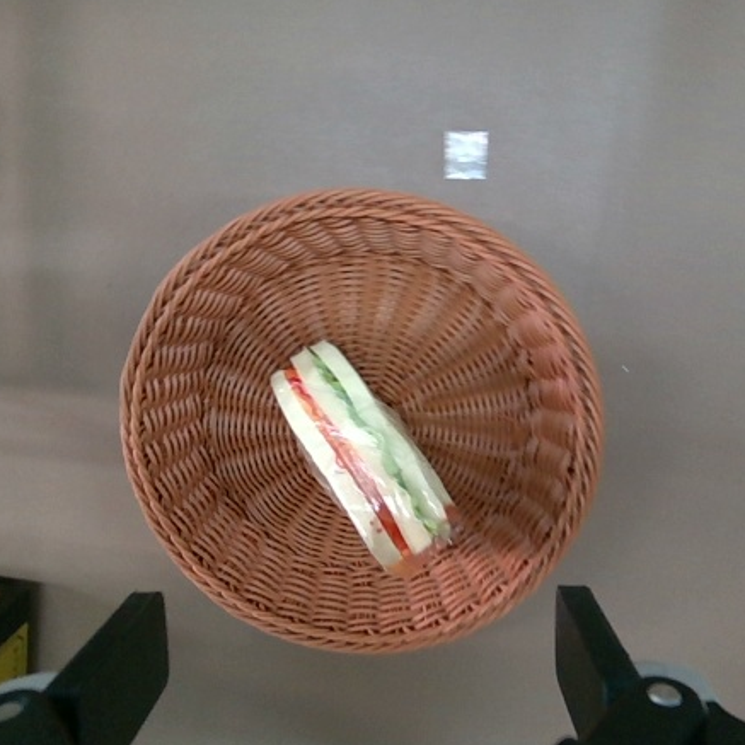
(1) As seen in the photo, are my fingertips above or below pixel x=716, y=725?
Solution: above
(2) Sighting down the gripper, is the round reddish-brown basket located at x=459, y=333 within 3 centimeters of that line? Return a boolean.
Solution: false
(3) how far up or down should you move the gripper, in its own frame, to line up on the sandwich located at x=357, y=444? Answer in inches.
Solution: down: 1.3
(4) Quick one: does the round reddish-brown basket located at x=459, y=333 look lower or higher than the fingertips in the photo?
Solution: higher
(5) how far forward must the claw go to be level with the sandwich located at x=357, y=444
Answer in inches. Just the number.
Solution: 8.2
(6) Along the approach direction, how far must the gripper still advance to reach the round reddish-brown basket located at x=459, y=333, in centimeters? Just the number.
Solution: 27.6
